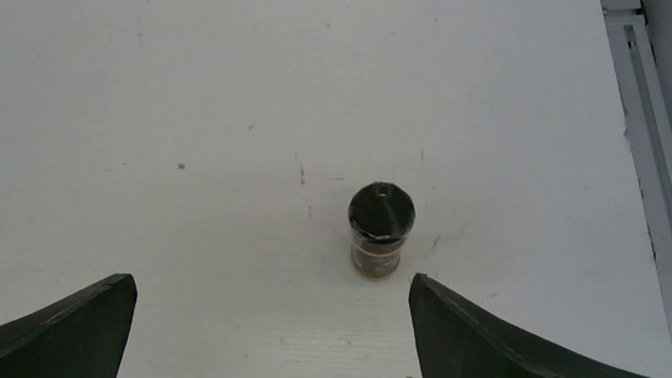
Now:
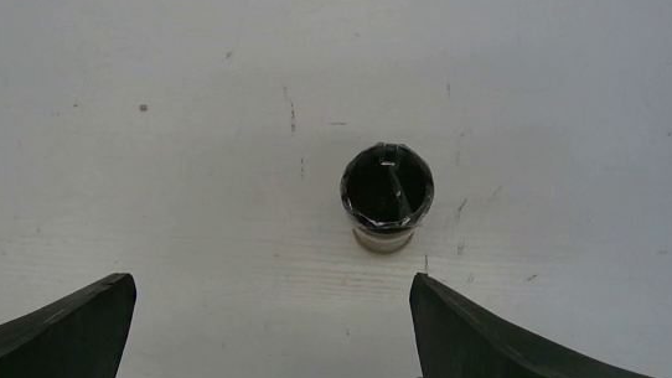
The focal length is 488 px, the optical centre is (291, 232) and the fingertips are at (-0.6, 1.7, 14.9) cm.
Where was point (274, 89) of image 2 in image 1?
[287, 153]
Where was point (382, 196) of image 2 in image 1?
[378, 217]
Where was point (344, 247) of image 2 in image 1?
[344, 273]
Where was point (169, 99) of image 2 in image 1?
[202, 160]
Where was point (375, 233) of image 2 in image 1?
[373, 245]
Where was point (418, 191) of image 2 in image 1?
[404, 214]
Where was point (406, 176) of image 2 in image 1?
[395, 203]
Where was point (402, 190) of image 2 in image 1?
[392, 213]
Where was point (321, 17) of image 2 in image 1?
[323, 101]
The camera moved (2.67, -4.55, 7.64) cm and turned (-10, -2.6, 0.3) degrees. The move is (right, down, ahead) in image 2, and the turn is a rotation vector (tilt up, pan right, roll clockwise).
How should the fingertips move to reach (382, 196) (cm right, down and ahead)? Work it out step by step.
In image 1: (378, 217)
Lens distortion: small
Without the rotation = (378, 217) rotated by (10, 2.6, -0.3) degrees = (403, 129)
Parallax in y = 129 - 196 = -67 px
Pixels from centre = 129 - 232 = -103 px
Depth = (focal length * move down - pixels from centre * move ahead) / parallax = (488 * (-4.55) - (-103) * 7.64) / (-67) = (-2220.4 - (-786.92)) / (-67) = -1433.48 / (-67) = 21.4 cm
Right of the camera = (x - centre x) * depth / focal length = (382 - 291) * 21.4 / 488 = 4.0 cm
Down from the camera = (y - centre y) * depth / focal length = (196 - 232) * 21.4 / 488 = -1.6 cm
Offset = (right, down, depth) - fingertips = (4.0, -1.6, 21.4) - (-0.6, 1.7, 14.9) = (4.6, -3.3, 6.5) cm
Would closing now pinch that exact spot? no
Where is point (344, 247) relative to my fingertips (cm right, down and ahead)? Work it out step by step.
In image 1: (344, 273)
Lens distortion: small
Without the rotation = (344, 273) rotated by (10, 2.6, -0.3) degrees = (367, 187)
Parallax in y = 187 - 247 = -60 px
Pixels from centre = 187 - 232 = -45 px
Depth = (focal length * move down - pixels from centre * move ahead) / parallax = (488 * (-4.55) - (-45) * 7.64) / (-60) = (-2220.4 - (-343.8)) / (-60) = -1876.6 / (-60) = 31.3 cm
Right of the camera = (x - centre x) * depth / focal length = (344 - 291) * 31.3 / 488 = 3.4 cm
Down from the camera = (y - centre y) * depth / focal length = (247 - 232) * 31.3 / 488 = 1.0 cm
Offset = (right, down, depth) - fingertips = (3.4, 1.0, 31.3) - (-0.6, 1.7, 14.9) = (4.0, -0.7, 16.4) cm
Would closing now pinch that exact spot? no
